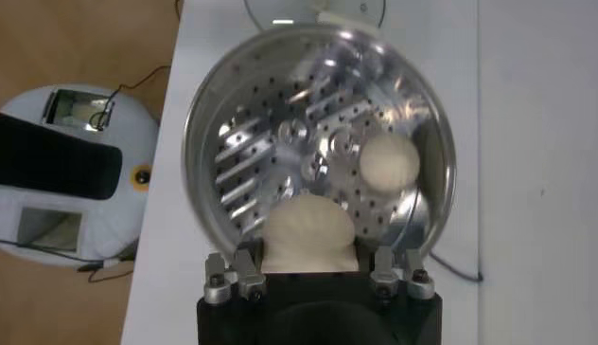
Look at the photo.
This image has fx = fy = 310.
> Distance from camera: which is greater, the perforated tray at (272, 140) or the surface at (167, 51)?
The surface at (167, 51).
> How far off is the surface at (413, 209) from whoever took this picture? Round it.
Roughly 39 cm.
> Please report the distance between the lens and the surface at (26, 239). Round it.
Roughly 94 cm.
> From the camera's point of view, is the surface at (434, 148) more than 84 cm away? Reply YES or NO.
NO.
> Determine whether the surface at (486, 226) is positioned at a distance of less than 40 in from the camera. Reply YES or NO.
YES.
